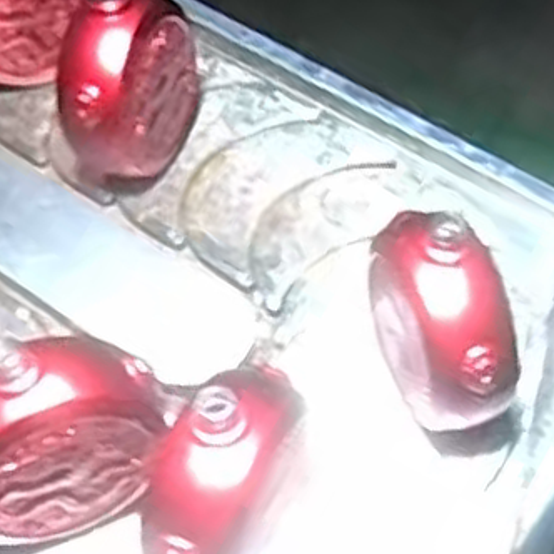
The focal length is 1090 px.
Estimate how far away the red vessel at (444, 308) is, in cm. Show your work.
Endpoints: (414, 210), (470, 430)
Physical size ≈ 14.6 cm
Size in the image = √((470 − 414)² + (430 − 210)²) = 227 px
Depth = focal length × physical size ÷ size in the image = 1090 × 14.6 ÷ 227 = 70.1 cm
